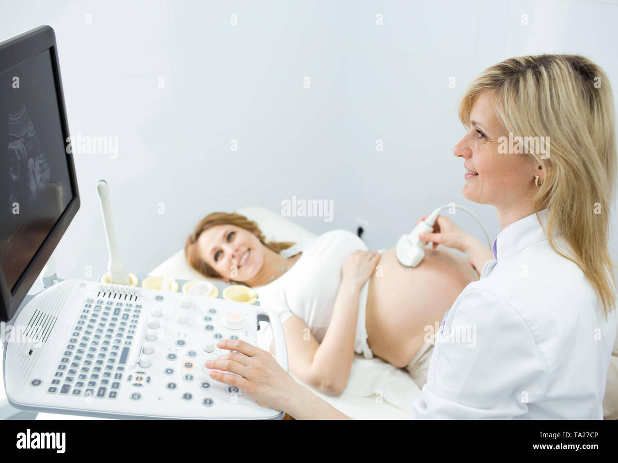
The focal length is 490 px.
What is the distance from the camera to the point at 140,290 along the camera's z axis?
39.1 inches

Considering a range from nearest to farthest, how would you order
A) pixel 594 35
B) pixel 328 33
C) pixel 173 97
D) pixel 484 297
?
1. pixel 484 297
2. pixel 594 35
3. pixel 173 97
4. pixel 328 33

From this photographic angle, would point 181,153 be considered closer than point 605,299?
No

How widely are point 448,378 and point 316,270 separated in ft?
2.41

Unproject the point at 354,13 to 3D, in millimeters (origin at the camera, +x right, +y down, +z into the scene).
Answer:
(209, -1000, 2259)

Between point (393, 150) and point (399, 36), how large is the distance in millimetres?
496

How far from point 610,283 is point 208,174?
5.32 feet

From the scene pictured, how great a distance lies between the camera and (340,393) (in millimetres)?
1390

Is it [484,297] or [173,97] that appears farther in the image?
[173,97]

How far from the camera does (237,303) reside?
1039mm

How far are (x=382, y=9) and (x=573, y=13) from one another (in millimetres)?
826

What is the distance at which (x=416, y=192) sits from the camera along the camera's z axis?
225 cm

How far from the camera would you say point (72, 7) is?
152 centimetres

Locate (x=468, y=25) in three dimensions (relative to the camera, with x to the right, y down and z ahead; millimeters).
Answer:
(597, -770, 1844)

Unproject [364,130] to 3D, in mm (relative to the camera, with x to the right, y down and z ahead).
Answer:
(272, -497, 2421)

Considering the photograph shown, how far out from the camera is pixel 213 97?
80.1 inches

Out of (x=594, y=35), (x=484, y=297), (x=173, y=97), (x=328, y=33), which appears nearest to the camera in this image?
(x=484, y=297)

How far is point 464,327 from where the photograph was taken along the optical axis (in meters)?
0.88

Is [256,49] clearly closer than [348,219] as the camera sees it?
Yes

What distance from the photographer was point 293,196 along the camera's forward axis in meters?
2.54

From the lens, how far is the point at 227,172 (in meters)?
2.22
